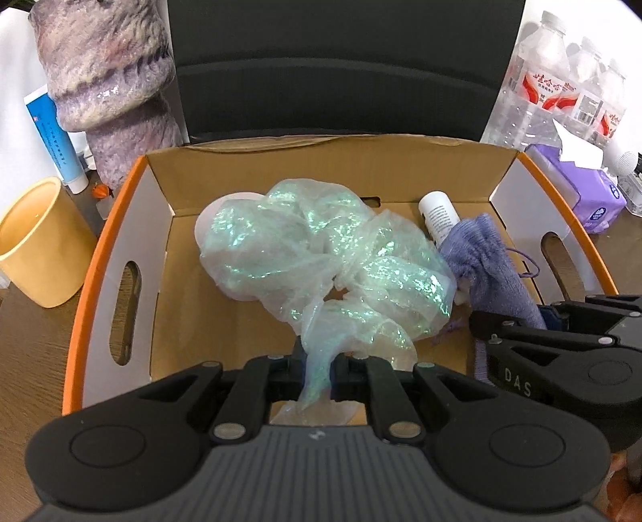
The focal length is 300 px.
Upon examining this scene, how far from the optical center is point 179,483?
0.039m

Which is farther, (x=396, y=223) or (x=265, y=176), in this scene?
(x=265, y=176)

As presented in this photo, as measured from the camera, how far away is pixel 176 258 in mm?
222

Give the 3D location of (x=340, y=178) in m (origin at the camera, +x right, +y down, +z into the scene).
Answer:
(0.017, -0.075, 0.237)

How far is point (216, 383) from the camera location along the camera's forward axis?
82 mm

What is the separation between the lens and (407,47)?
162 mm

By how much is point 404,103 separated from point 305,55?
0.084 meters

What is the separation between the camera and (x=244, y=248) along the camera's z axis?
0.147 m

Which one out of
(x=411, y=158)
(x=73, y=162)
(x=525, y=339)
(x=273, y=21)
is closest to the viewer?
(x=525, y=339)

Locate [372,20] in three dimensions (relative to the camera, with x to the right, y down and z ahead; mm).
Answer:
(36, -167, 147)

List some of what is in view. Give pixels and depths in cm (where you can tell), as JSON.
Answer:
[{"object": "cardboard box", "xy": [156, 209], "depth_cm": 20.9}, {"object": "yellow cup", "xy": [36, 245]}, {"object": "iridescent film bag", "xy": [321, 257]}]

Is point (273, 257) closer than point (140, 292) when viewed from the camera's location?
Yes

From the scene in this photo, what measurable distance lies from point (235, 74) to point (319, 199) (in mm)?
122

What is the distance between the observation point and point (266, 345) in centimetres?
18.8

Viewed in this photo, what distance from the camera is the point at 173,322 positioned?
0.632 feet

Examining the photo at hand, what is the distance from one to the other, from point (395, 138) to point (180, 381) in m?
0.212

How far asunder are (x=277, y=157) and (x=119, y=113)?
0.505 feet

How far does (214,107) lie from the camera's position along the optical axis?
0.200 meters
